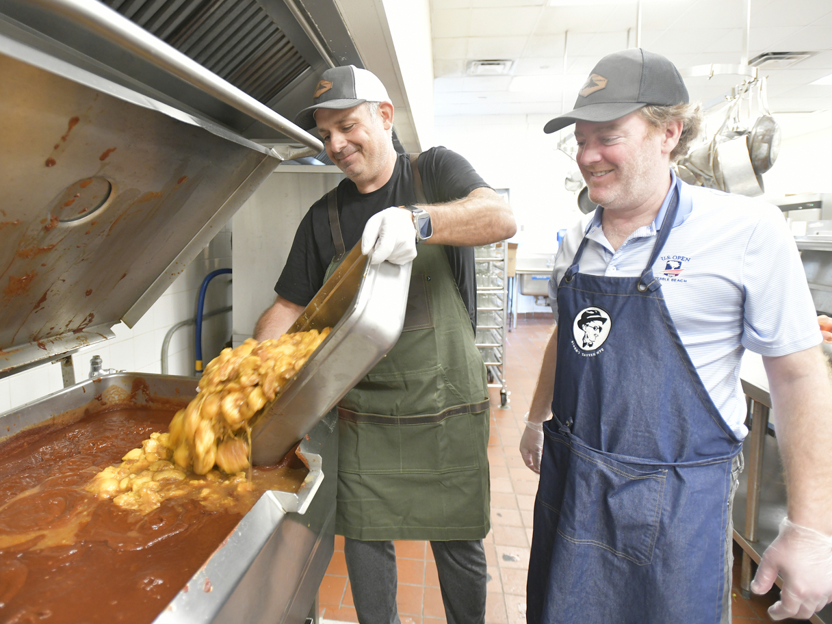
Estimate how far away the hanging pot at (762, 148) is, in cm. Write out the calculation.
Opposite edges: (768, 113), (757, 175)
True size ≈ 39.1 cm
Size in the image = sqrt((768 - 757)^2 + (175 - 113)^2) = 63 px
Focal length ≈ 460 px
Distance = focal length * true size / size in the image = 460 * 39.1 / 63 = 285.5 cm
